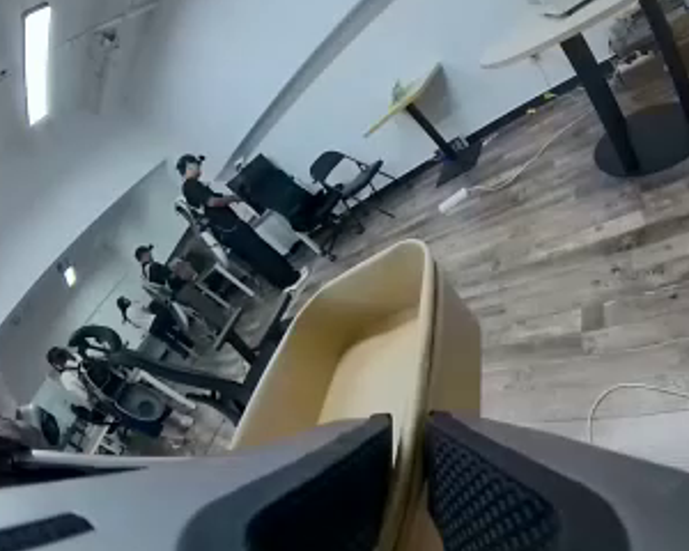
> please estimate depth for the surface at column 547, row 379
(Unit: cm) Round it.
97cm
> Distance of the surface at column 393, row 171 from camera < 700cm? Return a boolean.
true
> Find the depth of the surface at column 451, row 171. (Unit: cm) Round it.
266cm
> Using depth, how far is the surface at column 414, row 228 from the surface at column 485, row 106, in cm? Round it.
115cm
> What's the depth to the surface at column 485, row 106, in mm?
2394mm
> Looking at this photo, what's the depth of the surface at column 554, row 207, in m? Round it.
1.43m
